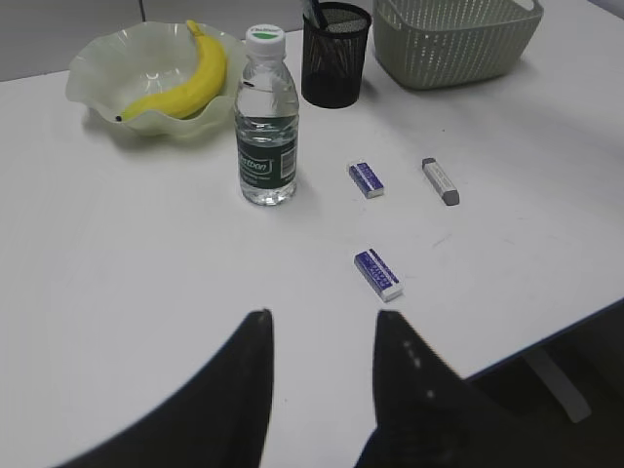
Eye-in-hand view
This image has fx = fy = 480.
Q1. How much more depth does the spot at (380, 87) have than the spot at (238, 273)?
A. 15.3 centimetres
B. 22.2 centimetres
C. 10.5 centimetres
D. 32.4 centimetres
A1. B.

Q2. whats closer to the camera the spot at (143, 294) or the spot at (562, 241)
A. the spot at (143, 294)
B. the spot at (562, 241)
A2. A.

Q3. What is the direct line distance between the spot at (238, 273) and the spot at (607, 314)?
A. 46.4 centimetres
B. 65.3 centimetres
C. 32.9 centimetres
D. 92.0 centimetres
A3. C.

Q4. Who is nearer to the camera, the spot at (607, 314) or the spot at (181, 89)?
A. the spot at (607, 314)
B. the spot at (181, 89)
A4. A.

